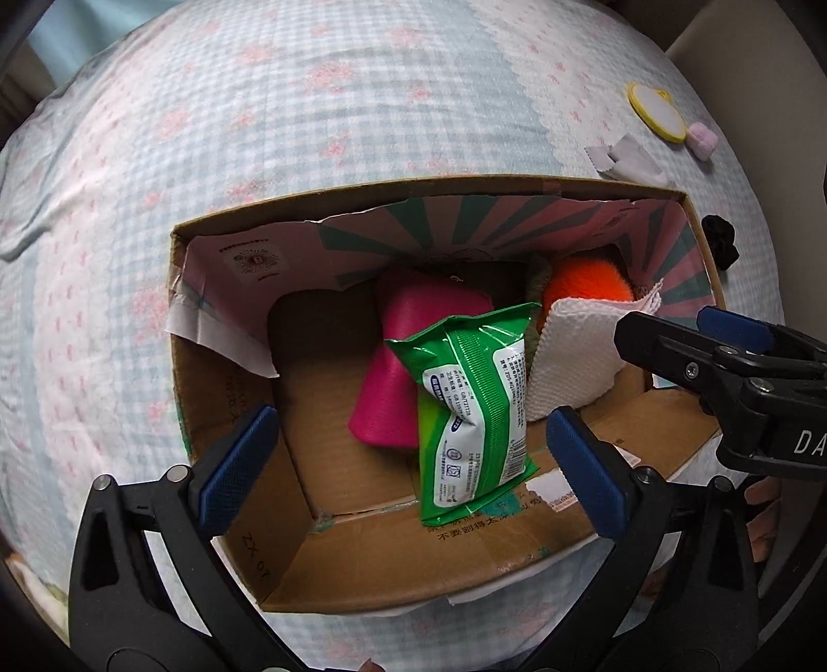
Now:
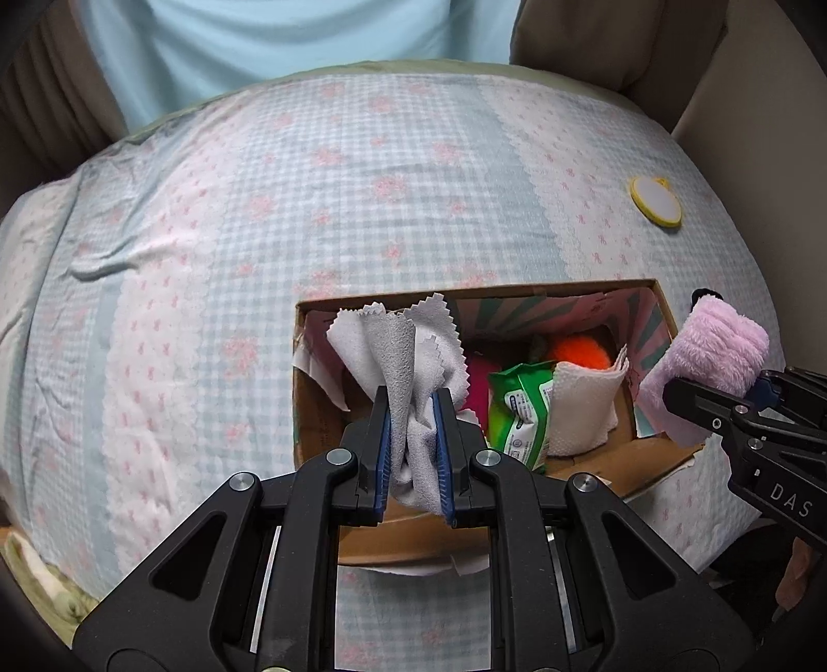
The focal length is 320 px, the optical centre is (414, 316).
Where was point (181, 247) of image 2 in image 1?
[89, 192]
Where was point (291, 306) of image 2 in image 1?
hidden
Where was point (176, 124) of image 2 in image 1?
[97, 63]
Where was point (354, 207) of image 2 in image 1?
[284, 101]
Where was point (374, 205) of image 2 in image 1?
[310, 96]
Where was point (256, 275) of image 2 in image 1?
[163, 204]
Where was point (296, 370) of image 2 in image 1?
[174, 338]
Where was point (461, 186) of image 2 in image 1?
[424, 71]
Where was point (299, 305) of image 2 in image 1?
[175, 232]
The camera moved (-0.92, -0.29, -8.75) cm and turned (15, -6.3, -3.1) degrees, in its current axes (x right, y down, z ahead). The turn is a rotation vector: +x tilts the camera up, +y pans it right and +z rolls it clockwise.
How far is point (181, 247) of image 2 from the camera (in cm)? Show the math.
Same point in image 1: (89, 192)
Lens distortion: too large to triangulate
Estimated depth ≈ 34.1 cm
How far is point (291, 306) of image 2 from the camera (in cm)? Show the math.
Same point in image 1: hidden, so can't triangulate
Estimated depth ≈ 31.7 cm
